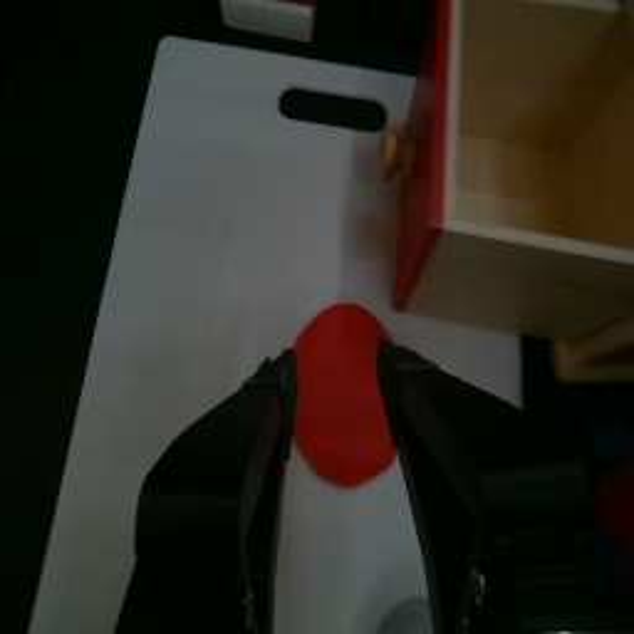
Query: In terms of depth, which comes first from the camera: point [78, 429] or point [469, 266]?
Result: point [469, 266]
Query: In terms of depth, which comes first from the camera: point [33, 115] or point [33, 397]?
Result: point [33, 397]
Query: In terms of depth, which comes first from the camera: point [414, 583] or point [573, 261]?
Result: point [573, 261]
